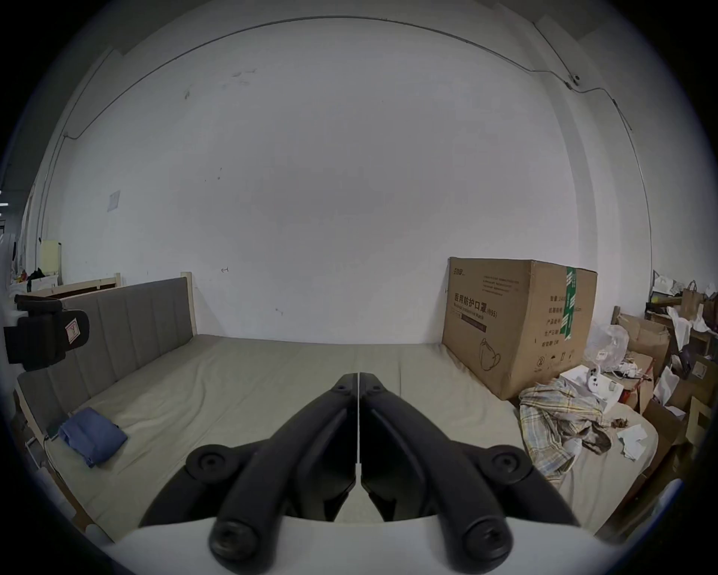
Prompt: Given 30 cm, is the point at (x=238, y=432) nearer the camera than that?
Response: nope

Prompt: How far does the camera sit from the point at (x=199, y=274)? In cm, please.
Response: approximately 102.5 cm

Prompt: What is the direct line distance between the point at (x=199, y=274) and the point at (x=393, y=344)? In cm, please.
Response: approximately 120.0 cm

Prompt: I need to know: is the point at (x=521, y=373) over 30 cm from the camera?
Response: yep

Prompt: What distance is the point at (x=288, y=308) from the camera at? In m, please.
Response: approximately 1.092 m

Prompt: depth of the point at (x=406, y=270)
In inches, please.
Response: approximately 43.6 in

